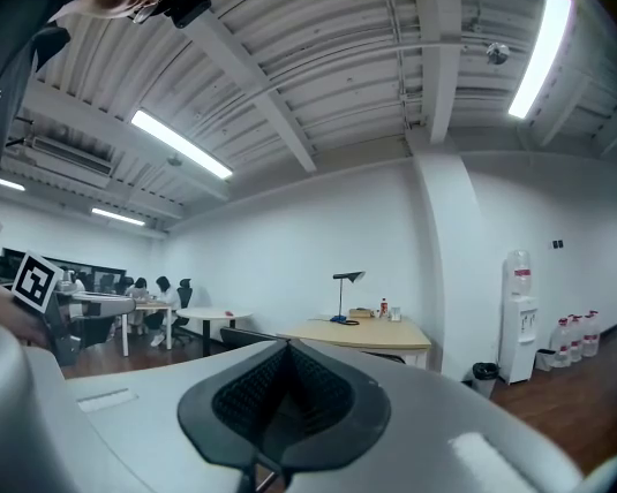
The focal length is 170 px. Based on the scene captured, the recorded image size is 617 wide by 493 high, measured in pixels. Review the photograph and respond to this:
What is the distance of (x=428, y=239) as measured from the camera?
181.7 centimetres

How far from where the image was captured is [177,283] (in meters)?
3.43

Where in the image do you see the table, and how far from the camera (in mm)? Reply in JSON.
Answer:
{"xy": [373, 332], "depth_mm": 1199}

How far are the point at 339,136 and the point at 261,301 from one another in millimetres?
2611

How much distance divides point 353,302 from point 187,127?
3039mm

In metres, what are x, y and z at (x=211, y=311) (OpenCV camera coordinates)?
(-1.264, 0.861, 1.990)

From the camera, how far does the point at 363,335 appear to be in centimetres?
110.9

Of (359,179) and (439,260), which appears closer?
(439,260)

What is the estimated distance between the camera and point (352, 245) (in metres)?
2.14

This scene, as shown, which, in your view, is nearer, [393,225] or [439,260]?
[439,260]

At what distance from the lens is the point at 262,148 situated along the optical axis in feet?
7.56

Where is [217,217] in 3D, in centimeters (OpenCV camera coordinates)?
(-183.9, -61.6, 322.8)

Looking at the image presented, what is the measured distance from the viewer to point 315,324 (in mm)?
1525

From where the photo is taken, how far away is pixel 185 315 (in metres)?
1.58

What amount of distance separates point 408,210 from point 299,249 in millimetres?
1485

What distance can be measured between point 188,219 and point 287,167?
2.71 metres

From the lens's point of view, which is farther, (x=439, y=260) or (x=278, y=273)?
(x=278, y=273)

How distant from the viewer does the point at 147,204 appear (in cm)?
281.5
